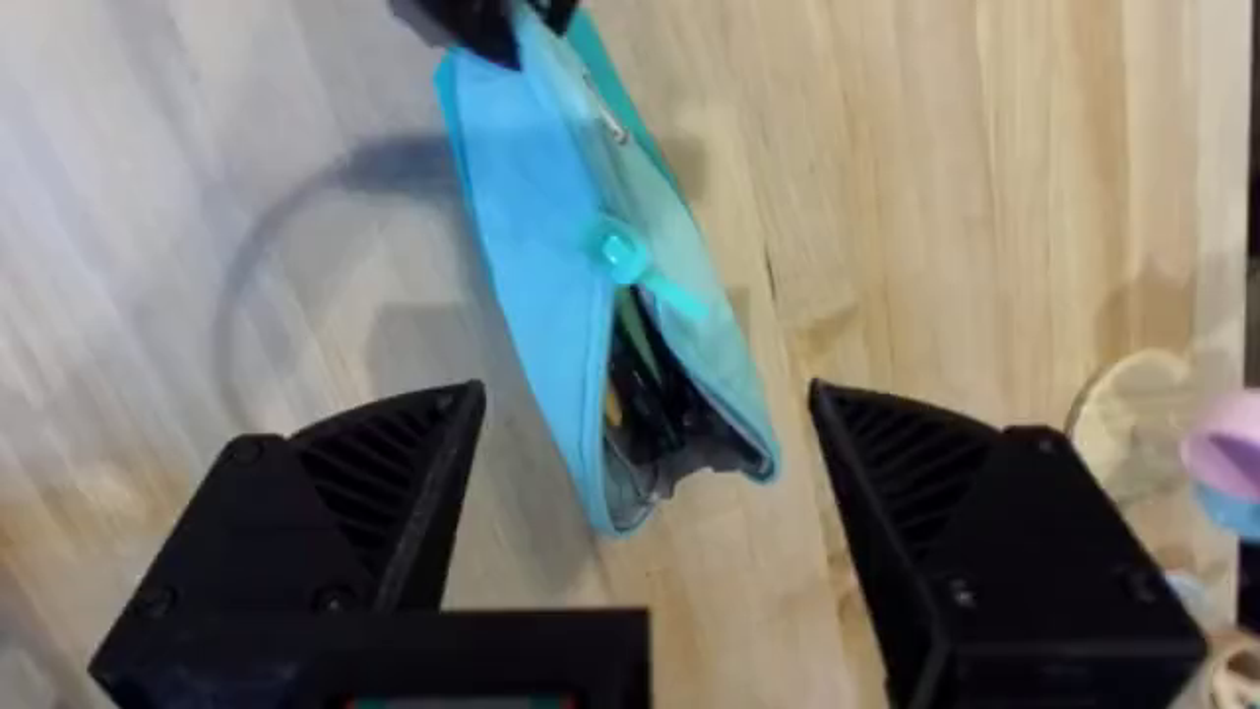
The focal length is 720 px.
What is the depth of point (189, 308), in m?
0.324
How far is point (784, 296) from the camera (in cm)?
39.0
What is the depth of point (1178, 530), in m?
0.510
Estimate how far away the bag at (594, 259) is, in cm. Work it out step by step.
Physical size ≈ 19.6 cm
Opposite edges: (518, 71), (682, 474)
Apparent size = √((682 - 518)² + (474 - 71)²) = 435 px
Depth = focal length × physical size / apparent size = 720 × 19.6 / 435 = 32.4 cm
